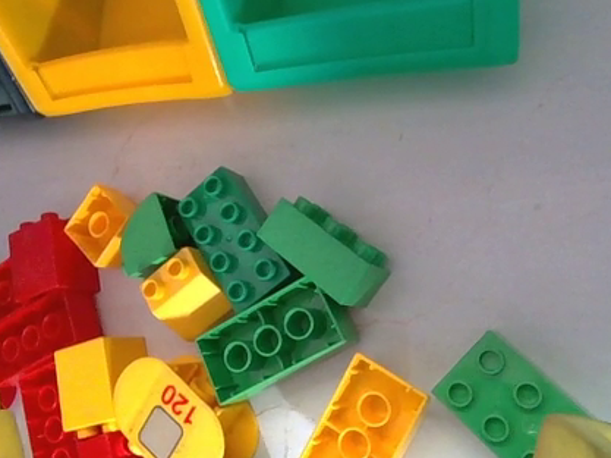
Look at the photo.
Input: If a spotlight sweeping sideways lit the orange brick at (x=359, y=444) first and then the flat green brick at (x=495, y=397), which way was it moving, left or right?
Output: Right
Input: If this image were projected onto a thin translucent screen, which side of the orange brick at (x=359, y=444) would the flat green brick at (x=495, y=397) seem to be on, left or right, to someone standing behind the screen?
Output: Left
